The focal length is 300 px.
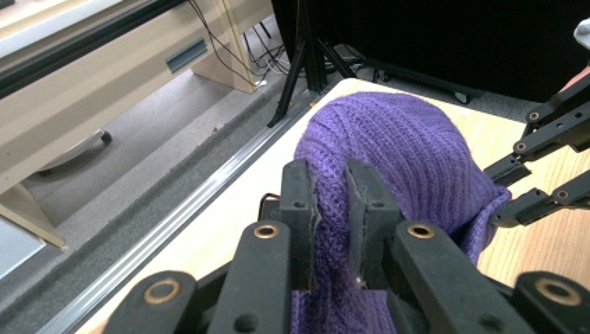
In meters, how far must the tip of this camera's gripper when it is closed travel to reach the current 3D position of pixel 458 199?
0.08

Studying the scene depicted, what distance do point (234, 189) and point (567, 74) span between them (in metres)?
1.27

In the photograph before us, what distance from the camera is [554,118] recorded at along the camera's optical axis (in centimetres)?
20.0

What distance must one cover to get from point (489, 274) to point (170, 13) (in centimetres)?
133.0

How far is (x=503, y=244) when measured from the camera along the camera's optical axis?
1.150 feet

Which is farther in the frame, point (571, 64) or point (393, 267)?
point (571, 64)

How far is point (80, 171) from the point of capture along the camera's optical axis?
4.900 ft

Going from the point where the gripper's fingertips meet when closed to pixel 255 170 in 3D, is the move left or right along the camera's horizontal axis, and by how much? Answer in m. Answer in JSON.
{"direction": "left", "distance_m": 0.076}

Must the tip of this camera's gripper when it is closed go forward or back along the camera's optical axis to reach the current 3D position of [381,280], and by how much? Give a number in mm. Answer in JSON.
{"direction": "back", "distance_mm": 32}

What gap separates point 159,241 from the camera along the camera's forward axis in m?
1.15

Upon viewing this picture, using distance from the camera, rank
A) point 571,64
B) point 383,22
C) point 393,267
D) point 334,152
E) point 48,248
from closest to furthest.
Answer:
point 393,267, point 334,152, point 571,64, point 48,248, point 383,22

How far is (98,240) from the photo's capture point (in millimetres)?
1203

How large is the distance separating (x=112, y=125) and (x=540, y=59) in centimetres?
203.6

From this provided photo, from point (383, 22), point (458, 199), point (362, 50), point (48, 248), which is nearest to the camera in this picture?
point (458, 199)

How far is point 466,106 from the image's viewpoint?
4.401 ft

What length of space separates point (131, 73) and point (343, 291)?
1327 millimetres

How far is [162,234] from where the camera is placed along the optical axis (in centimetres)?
117.2

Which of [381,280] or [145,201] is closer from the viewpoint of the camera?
[381,280]

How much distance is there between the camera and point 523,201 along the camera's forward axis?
192 mm

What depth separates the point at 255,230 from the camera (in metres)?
0.07

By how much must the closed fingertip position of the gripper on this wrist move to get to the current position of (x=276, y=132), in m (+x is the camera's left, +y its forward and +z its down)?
(0.100, 1.316, -0.170)

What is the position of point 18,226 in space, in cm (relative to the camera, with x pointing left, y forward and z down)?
(98.9, 107.2, 21.0)

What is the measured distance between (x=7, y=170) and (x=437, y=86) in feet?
5.70

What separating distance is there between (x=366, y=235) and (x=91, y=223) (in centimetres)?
149.2

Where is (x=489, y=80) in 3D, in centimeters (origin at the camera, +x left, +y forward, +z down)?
(-81.1, 125.5, -36.5)

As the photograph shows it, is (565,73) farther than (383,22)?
No

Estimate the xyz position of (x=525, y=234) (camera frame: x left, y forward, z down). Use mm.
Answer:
(-271, 353, 79)
